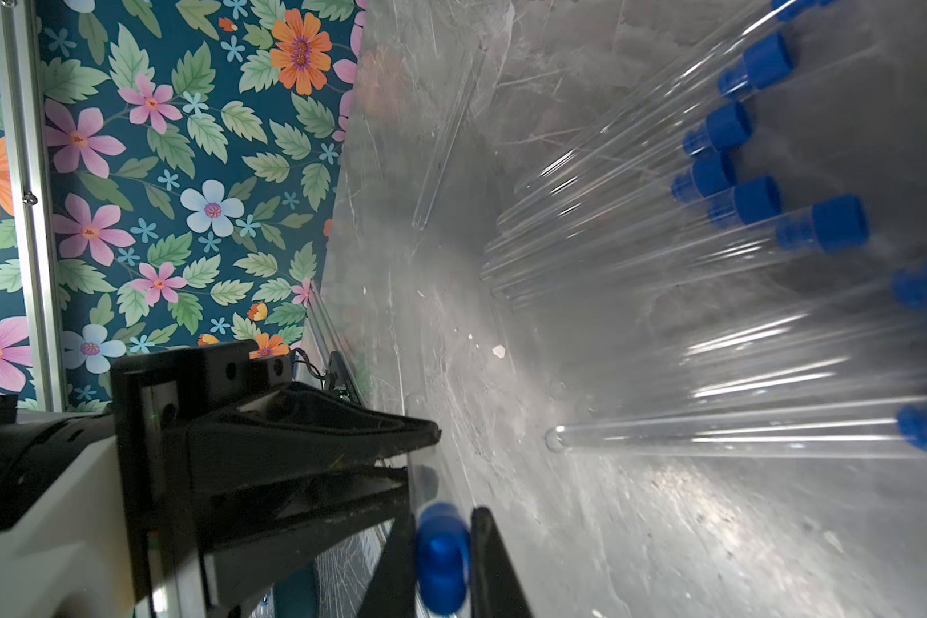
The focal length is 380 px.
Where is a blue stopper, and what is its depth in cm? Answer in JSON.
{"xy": [443, 550], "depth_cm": 7.7}
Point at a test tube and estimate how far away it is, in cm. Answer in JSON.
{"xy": [846, 431], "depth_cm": 12.4}
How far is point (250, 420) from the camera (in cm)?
13.4
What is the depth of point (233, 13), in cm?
53.4
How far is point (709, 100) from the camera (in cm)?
16.3
